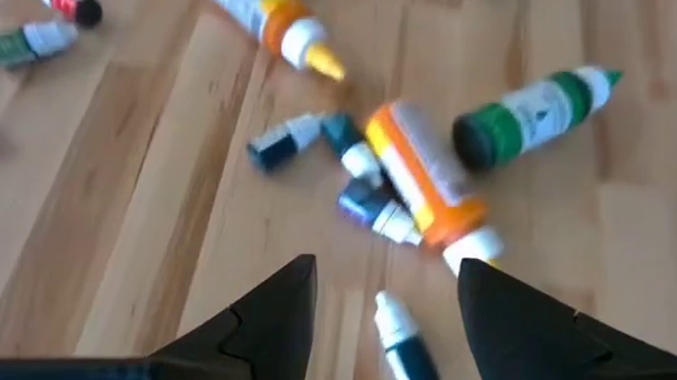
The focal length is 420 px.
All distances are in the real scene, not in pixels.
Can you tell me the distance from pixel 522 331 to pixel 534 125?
0.187 metres

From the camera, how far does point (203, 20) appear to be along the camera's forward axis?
11.33 inches

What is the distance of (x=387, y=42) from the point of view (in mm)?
288

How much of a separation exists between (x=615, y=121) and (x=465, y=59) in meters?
0.107

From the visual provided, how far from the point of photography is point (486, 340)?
8.8 cm

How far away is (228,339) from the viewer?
0.207ft

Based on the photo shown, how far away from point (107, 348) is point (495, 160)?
218 mm

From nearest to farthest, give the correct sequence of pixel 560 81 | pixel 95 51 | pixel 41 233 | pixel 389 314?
pixel 389 314 < pixel 41 233 < pixel 560 81 < pixel 95 51

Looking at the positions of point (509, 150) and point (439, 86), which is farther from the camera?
point (439, 86)

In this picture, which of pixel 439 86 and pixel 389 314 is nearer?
pixel 389 314

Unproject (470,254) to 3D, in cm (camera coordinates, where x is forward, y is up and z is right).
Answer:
(20.6, -3.2, 6.6)

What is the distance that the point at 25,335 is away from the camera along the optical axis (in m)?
0.202

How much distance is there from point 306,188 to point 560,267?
149mm

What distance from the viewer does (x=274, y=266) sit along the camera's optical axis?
0.222m

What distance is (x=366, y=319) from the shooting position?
213mm

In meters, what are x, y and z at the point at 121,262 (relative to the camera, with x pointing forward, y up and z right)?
(0.219, -0.037, -0.111)

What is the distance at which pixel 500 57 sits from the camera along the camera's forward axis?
0.289m

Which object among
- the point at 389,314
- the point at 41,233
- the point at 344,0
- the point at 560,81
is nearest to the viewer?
the point at 389,314

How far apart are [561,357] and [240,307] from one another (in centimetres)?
5.3

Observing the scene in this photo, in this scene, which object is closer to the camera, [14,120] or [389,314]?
[389,314]

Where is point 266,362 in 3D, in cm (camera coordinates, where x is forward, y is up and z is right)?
(6.2, -2.6, -1.1)

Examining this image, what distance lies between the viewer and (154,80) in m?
0.266

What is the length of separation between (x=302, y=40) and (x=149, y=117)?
0.332ft
